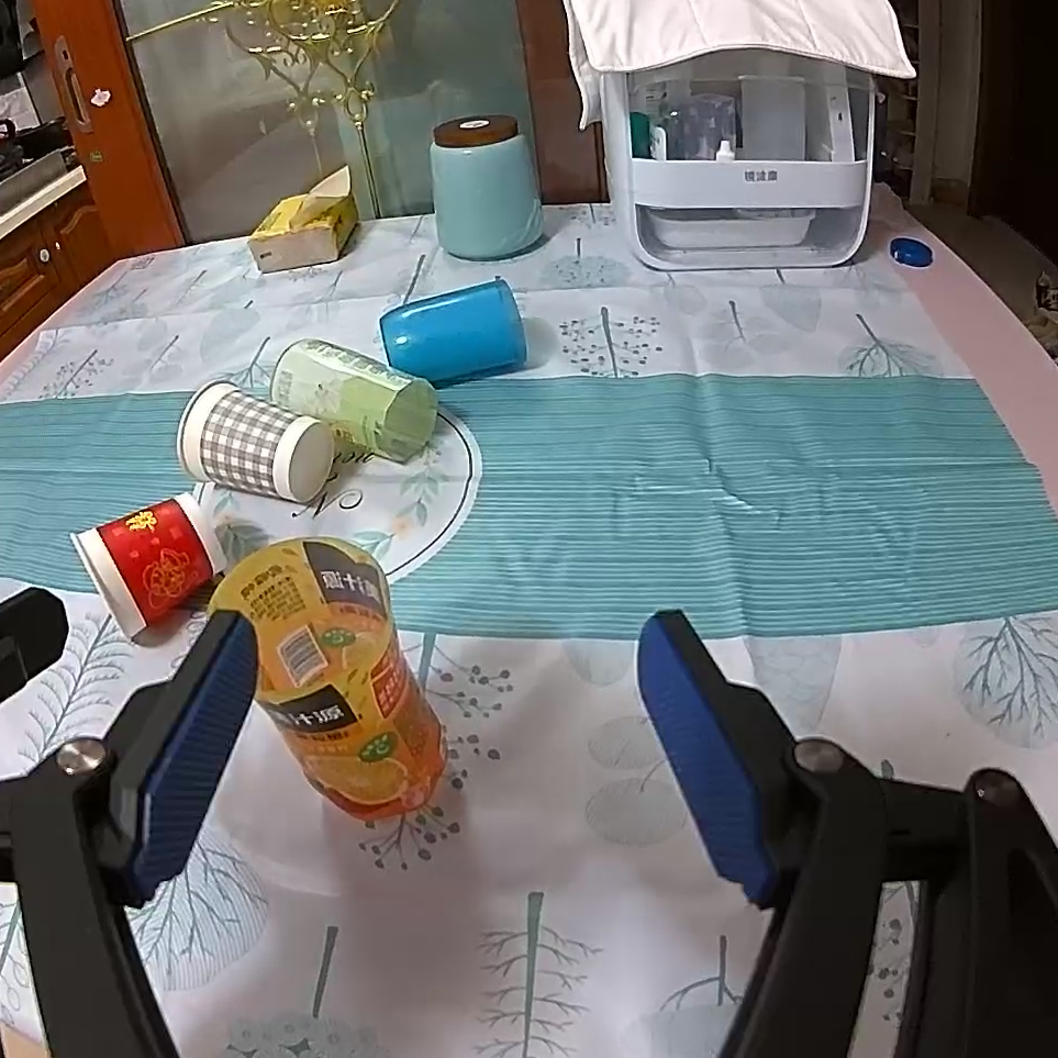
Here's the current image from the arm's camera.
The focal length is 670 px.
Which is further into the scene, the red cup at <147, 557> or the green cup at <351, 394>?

For the red cup at <147, 557> versus the green cup at <351, 394>, the deeper object is the green cup.

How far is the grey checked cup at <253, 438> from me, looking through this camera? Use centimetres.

The z-distance from the camera to the grey checked cup at <253, 438> is 40.7 cm.

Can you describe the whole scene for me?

A table is spread with a white and teal cloth printed with trees and leaves, and several cups sit on its left side, most of them lying down. At the far end are a yellow tissue packet, a pale blue jar with a dark lid and a clear-fronted white storage box partly covered by a white cloth. Black gripper arms reach in from the near edge, and a glass door with gold decoration stands behind the table.

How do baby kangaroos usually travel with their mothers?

They ride in a pouch on the mother's belly.

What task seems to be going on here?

The gripper seems to be getting ready to pick up or sort the cups.

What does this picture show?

It shows a gripper with two blue-padded jaws over a table covered with a patterned cloth, where several colourful cups are scattered.

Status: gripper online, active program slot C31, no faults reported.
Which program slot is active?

Slot C31.

